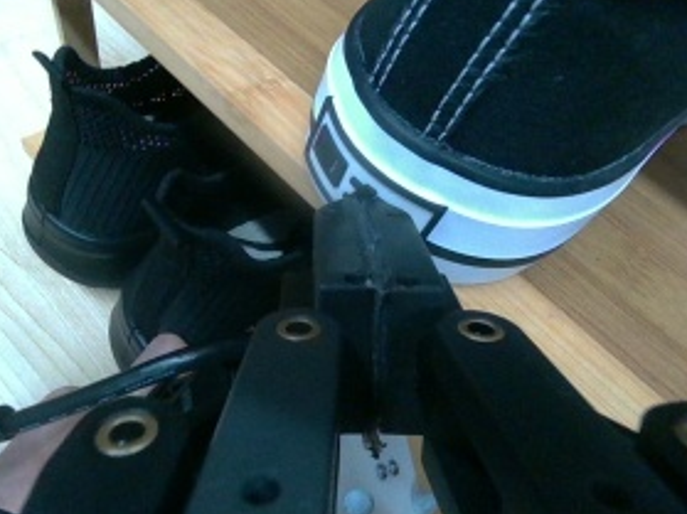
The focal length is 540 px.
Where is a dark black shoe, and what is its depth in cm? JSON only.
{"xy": [126, 121], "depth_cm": 22.8}
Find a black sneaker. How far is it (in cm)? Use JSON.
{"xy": [496, 79], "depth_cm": 9.7}
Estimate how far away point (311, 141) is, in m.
0.129
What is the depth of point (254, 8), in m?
0.172
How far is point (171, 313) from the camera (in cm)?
21.5
